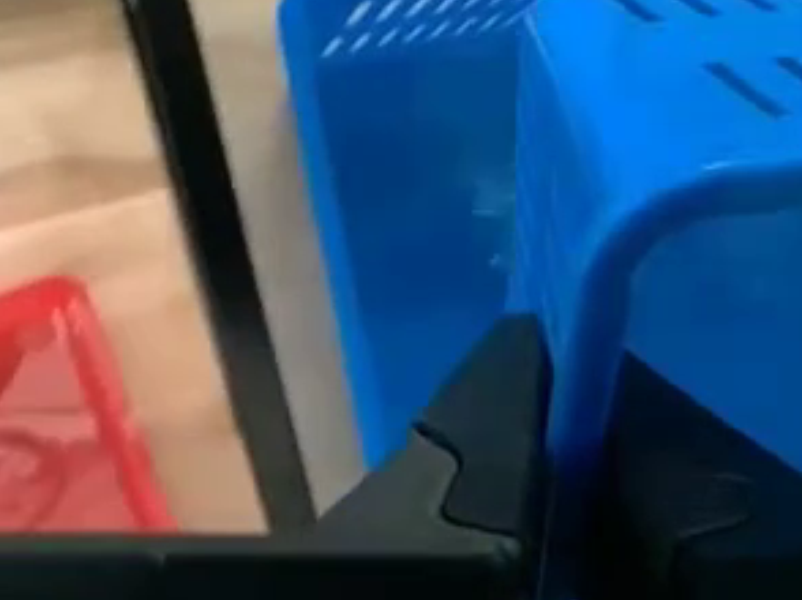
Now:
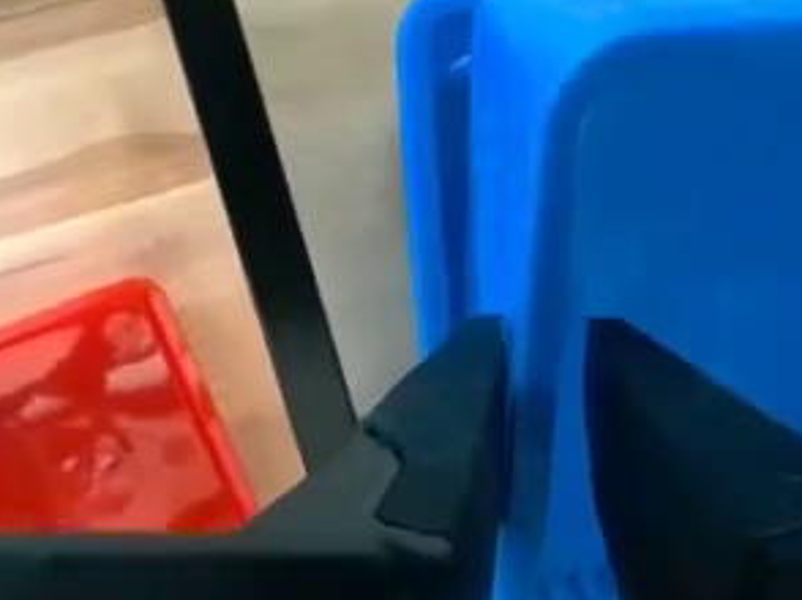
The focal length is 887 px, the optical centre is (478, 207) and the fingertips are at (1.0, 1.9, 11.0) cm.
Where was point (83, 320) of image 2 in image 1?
[6, 321]
